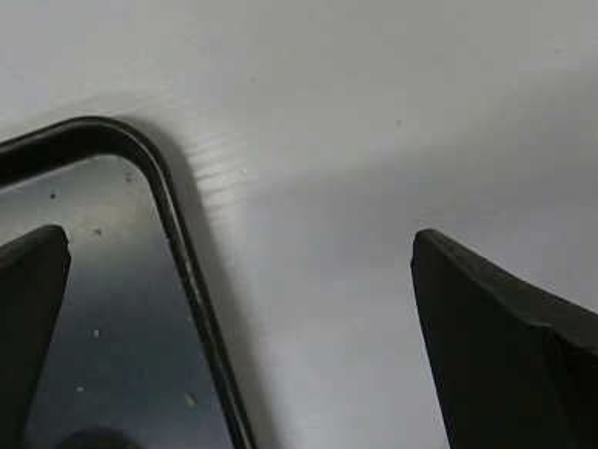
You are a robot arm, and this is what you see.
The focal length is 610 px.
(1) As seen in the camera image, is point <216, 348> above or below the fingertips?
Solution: Point <216, 348> appears below the fingertips in the camera image.
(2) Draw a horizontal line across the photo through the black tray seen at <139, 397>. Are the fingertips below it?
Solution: No.
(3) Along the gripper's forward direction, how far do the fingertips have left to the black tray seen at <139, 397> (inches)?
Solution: It's 0.8 in.
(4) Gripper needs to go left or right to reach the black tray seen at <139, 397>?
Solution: Looks like left.
